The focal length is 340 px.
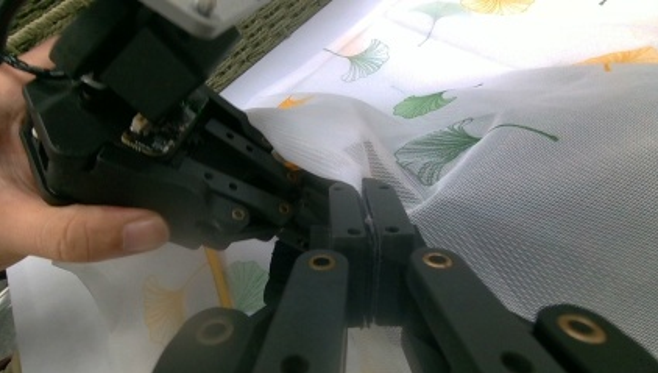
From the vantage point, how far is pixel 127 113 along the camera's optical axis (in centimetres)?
9.2

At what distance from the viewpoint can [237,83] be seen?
327 mm

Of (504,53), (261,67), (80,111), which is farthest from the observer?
(261,67)

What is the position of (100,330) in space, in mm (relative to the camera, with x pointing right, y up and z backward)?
(-157, -99, -231)

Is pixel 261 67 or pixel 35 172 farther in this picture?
pixel 261 67

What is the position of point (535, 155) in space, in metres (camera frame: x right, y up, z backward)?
(0.102, 0.015, -0.167)

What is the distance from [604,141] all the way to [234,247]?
218 millimetres

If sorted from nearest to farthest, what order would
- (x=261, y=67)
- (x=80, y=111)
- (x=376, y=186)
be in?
1. (x=80, y=111)
2. (x=376, y=186)
3. (x=261, y=67)

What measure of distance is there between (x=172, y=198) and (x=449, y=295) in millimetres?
76

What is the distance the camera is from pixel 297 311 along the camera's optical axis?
0.229 feet

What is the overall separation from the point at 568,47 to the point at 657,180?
12.2 centimetres

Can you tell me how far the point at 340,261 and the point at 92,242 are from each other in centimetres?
6.5

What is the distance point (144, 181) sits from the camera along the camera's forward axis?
0.296 feet

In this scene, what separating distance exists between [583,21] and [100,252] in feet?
1.002

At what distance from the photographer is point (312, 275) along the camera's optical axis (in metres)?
0.081

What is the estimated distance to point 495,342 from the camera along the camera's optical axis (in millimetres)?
61

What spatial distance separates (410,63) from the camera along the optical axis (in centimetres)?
26.3

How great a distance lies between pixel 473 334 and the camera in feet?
0.206

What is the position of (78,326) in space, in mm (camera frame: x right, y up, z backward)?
(-178, -100, -238)

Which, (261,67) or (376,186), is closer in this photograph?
(376,186)

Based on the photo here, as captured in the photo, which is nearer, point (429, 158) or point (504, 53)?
point (429, 158)

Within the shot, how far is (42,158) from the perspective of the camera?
91 mm

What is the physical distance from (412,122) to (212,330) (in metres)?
0.196
